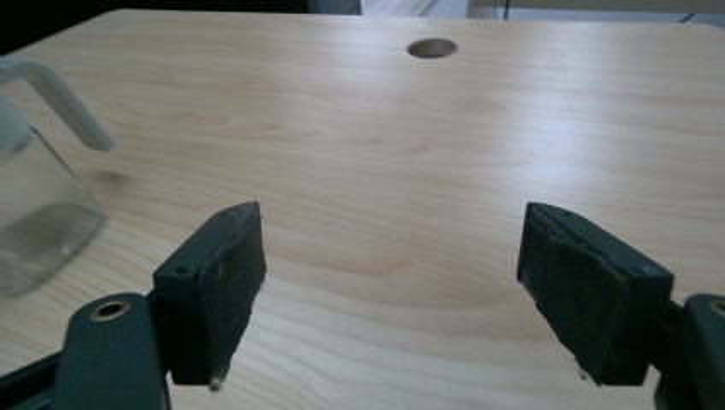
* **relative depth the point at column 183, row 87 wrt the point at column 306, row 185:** 130 millimeters
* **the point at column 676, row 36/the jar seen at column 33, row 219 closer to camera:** the jar seen at column 33, row 219
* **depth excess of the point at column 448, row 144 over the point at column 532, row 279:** 166 millimeters
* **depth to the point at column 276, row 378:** 156 millimeters
